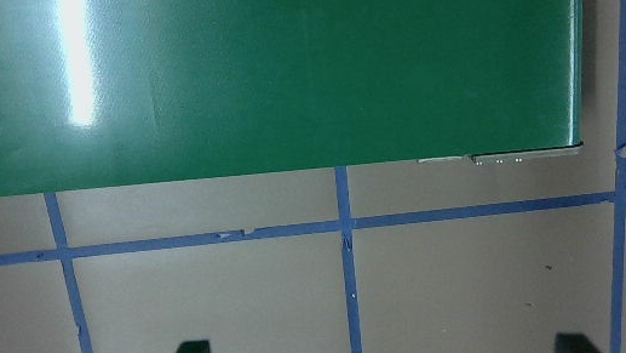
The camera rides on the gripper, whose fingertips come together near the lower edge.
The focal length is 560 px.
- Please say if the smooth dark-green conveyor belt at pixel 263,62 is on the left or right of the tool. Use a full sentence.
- Aligning the TCP with the smooth dark-green conveyor belt at pixel 263,62 requires a shift to the left.
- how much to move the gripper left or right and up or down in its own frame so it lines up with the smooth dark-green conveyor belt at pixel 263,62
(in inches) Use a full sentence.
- In gripper coordinates, pointing the fingers straight at the smooth dark-green conveyor belt at pixel 263,62 calls for a shift of 2.5 inches left and 3.5 inches up.
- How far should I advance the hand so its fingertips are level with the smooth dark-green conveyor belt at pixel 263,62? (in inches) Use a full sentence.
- Counting only the direction the gripper points, the smooth dark-green conveyor belt at pixel 263,62 is ahead of the jaw tips by 9.1 inches.
